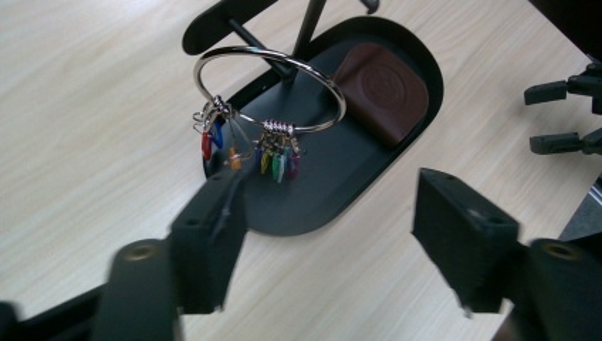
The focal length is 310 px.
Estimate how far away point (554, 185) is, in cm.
38.0
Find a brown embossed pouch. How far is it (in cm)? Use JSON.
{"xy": [384, 88], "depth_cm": 32.9}
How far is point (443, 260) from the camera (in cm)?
8.5
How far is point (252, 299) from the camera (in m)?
0.280
